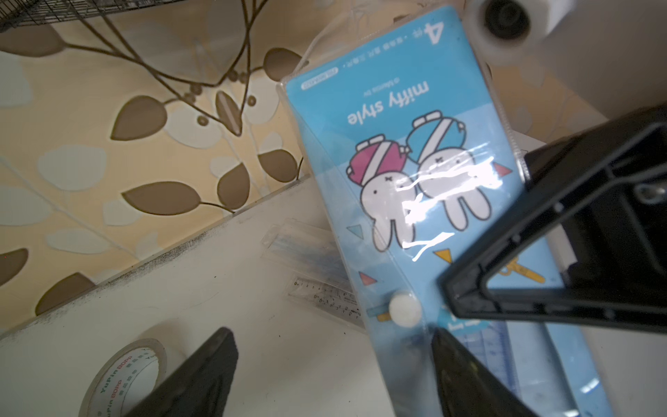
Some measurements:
Input: Which would a tape measure from the camera show a smaller reading for, the tape roll or the white snap button at column 403, row 310?
Output: The white snap button
Input: Reading this photo left to right like a line of text, which comes first, the tape roll or the white snap button at column 403, row 310?
Output: The tape roll
Input: Suppose someone insists the white snap button at column 403, row 310 is not farther from the camera than the tape roll. Are they right or wrong?
Output: Right
Input: To list the white snap button at column 403, row 310 ahead of the tape roll when naming things across the image from one edge to the other, which edge, right or left, do you begin at?
Output: Right
